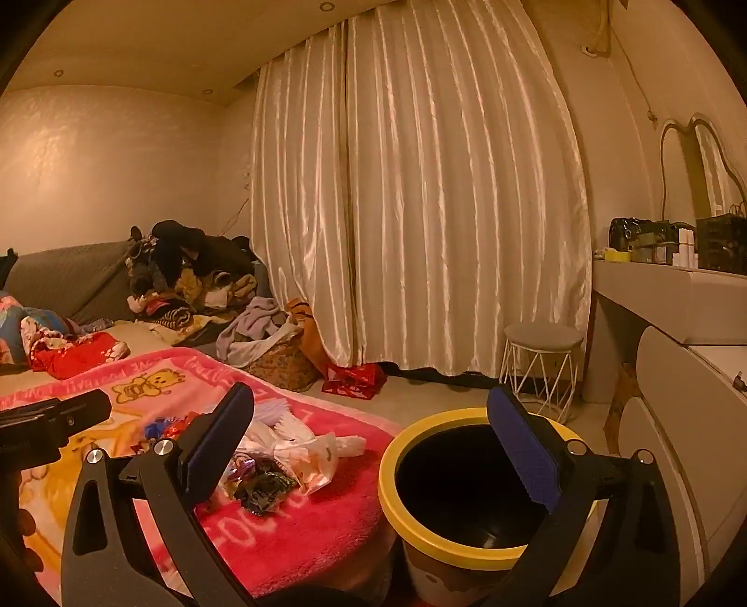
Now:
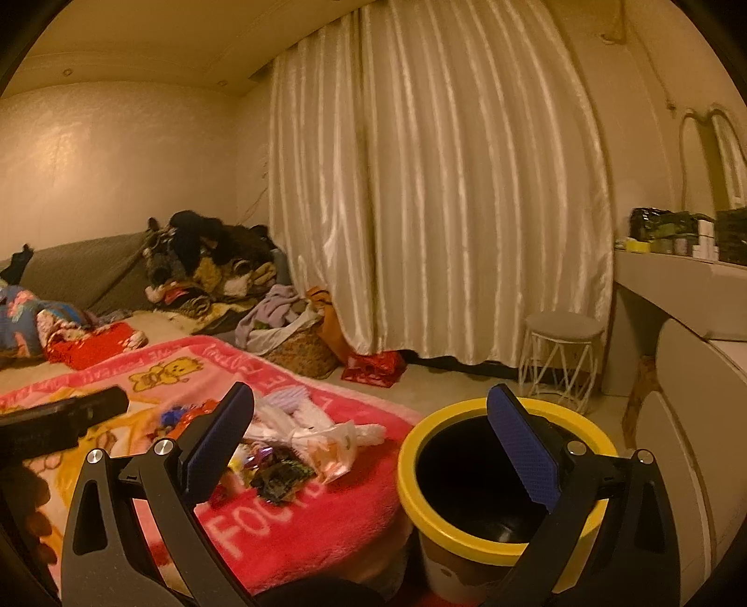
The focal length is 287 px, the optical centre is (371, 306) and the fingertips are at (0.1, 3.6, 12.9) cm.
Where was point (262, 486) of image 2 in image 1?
[245, 497]
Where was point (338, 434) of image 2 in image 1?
[318, 446]
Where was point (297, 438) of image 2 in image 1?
[278, 450]
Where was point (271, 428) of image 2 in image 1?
[253, 441]
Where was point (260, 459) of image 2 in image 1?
[243, 471]
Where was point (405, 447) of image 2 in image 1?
[385, 457]
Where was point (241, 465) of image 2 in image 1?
[225, 477]
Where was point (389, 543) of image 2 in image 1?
[373, 552]
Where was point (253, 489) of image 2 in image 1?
[237, 501]
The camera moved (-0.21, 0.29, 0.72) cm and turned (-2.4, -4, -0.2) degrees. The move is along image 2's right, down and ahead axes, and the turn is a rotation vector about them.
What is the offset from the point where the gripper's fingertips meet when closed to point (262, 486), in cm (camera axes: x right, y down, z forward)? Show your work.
Match in image 1: (245, 497)
Lens distortion: too large to triangulate
Depth by eye ≈ 25.3 cm
Right of the camera ≈ -12.0 cm
Down from the camera ≈ 19.7 cm
From the fingertips = (right, down, depth) − fingertips = (-12.0, 19.7, 25.3) − (0.1, 3.6, 12.9) = (-12.1, 16.1, 12.4) cm
If I closed now, would that point be between the fingertips? no
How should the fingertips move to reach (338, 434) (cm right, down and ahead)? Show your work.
Match in image 1: (318, 446)
Lens distortion: too large to triangulate
Depth by eye ≈ 29.4 cm
Right of the camera ≈ -3.7 cm
Down from the camera ≈ 14.1 cm
From the fingertips = (right, down, depth) − fingertips = (-3.7, 14.1, 29.4) − (0.1, 3.6, 12.9) = (-3.8, 10.5, 16.5) cm
If I closed now, would that point be between the fingertips? no
